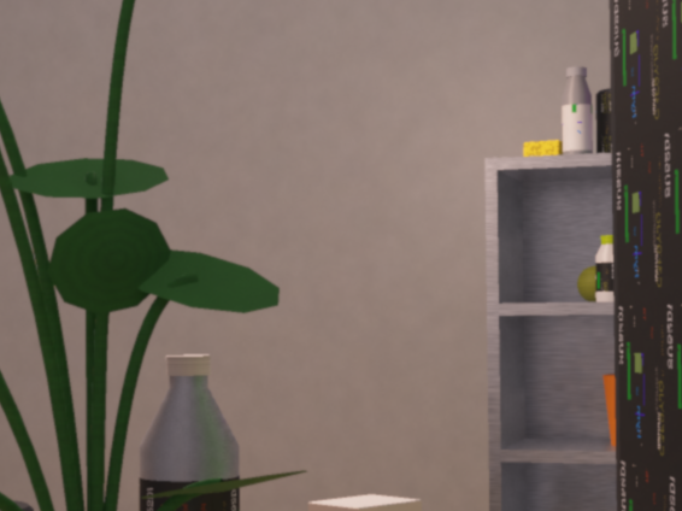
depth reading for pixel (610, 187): 2401mm.
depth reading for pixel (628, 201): 783mm.
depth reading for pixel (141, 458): 1003mm.
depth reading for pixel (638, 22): 766mm.
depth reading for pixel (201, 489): 436mm.
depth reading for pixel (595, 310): 2186mm.
